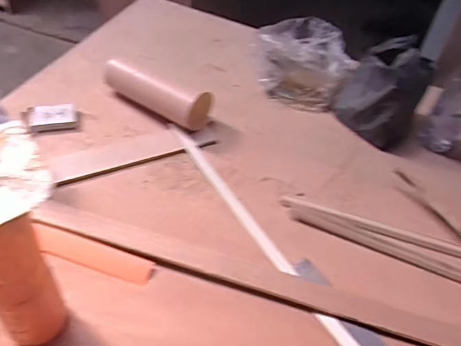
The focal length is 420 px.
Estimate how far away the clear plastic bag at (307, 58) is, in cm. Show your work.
Edge pixels: (257, 63), (358, 63)
True span ≈ 26.4 cm
Apparent span = 358 - 257 = 101 px
Depth = focal length * true span / apparent span = 420 * 26.4 / 101 = 109.8 cm
